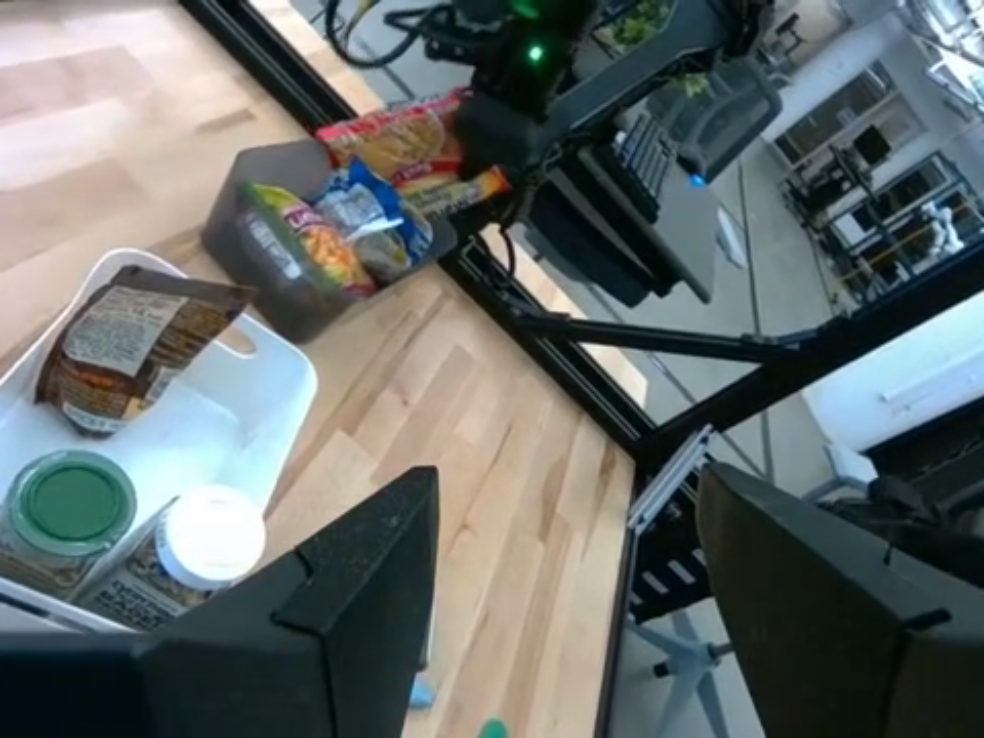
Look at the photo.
Which way should the camera pan to push the packet near x=152, y=316 further from the centre of the view, left or right?
right

From the wrist camera's view, on which side of the gripper, left or right, could another object sit without sharing the spice jar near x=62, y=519's side?
right

